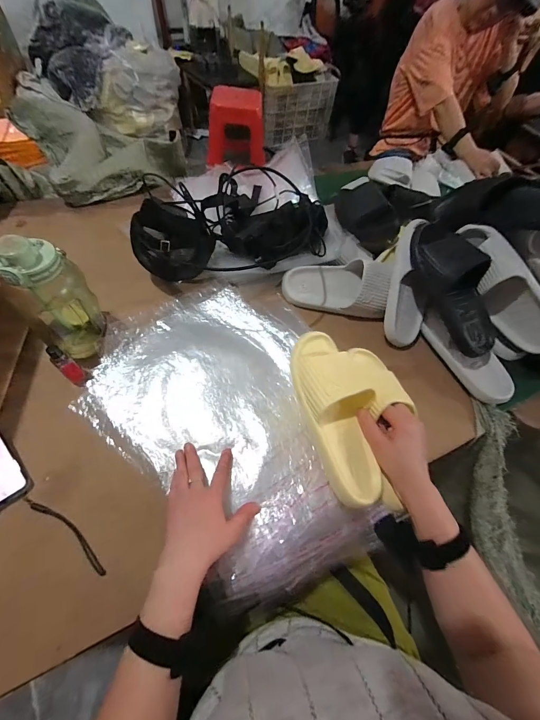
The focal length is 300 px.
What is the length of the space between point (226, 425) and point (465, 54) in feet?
5.898

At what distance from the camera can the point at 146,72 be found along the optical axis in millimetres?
2051

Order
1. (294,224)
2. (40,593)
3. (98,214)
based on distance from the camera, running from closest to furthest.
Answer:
1. (40,593)
2. (294,224)
3. (98,214)

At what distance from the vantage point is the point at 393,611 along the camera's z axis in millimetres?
521

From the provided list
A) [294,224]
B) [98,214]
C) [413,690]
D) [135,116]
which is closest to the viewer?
[413,690]

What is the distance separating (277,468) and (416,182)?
1.077m

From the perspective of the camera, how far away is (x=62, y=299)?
0.470 metres

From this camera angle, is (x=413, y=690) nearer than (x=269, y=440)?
Yes

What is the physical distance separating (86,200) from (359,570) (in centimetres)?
110.3

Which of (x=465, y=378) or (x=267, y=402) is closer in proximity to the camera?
(x=267, y=402)

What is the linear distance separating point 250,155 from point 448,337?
2167 mm

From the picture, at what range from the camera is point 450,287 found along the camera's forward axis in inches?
22.70

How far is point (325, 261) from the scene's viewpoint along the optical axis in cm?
69.7

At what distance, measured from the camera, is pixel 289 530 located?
432 millimetres

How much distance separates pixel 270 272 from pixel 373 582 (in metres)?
0.652

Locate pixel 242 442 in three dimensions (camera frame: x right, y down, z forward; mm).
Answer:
(-46, 138, 493)

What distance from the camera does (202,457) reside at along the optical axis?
0.479 meters

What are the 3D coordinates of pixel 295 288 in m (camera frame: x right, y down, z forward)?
(0.059, -0.165, 0.680)

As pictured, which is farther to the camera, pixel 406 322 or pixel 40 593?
pixel 406 322

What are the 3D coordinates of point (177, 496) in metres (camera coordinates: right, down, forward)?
(-0.126, 0.186, 0.403)

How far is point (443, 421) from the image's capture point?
23.68 inches

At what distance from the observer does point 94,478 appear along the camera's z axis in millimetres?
460

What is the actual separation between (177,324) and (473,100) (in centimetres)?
172.7
